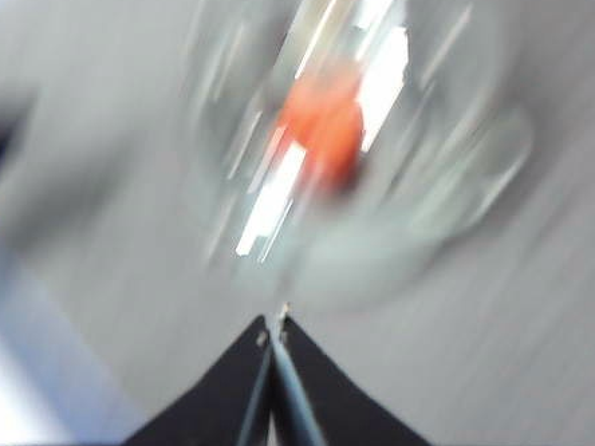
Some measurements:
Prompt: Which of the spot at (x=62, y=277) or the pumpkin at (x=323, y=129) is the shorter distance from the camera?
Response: pumpkin at (x=323, y=129)

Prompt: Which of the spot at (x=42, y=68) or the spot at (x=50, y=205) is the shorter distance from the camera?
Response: spot at (x=50, y=205)

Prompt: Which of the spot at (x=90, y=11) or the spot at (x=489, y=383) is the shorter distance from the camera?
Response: spot at (x=489, y=383)

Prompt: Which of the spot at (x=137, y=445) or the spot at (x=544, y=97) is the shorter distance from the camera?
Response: spot at (x=137, y=445)

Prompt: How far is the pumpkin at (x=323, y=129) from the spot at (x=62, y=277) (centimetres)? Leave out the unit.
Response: 29.1

